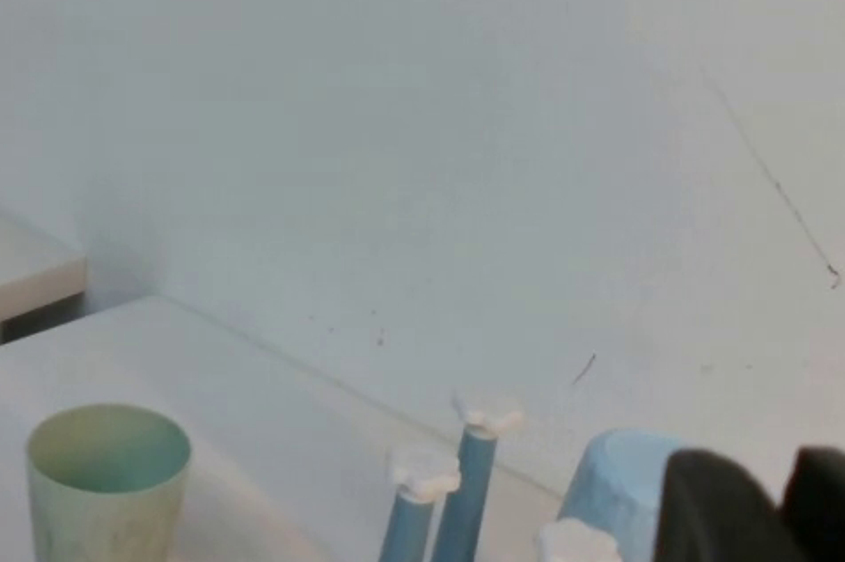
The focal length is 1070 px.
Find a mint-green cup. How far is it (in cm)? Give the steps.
Location: (105, 461)
Endpoints: (32, 515), (178, 515)
Apparent size = 178 − 32 = 146 px
Physical size ≈ 6.7 cm
Distance = focal length × physical size / apparent size = 1070 × 6.7 / 146 = 49.1 cm
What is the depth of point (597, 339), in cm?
65.3
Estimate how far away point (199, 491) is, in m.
0.645
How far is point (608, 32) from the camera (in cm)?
60.3
